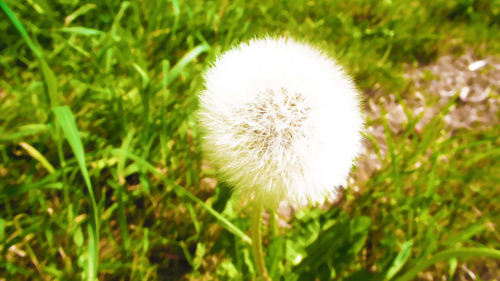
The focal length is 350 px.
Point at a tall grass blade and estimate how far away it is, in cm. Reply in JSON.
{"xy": [186, 61], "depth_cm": 14.1}
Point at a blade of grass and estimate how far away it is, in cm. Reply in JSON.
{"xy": [186, 193], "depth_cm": 12.7}
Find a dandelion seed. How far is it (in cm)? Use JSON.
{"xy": [280, 121], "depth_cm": 10.0}
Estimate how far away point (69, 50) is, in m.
0.18
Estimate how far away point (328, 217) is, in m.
0.15
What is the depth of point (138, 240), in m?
0.15
